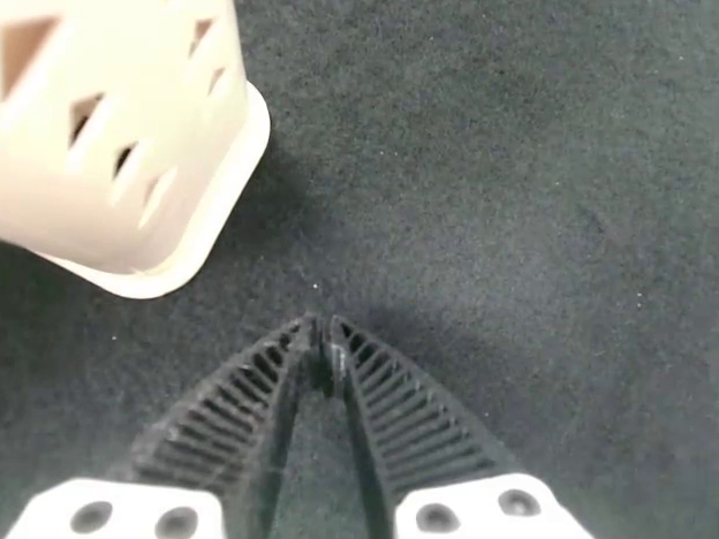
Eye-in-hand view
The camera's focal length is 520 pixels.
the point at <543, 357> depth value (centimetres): 15
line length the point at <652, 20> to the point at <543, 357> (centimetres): 12
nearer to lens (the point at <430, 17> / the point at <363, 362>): point at <363, 362>
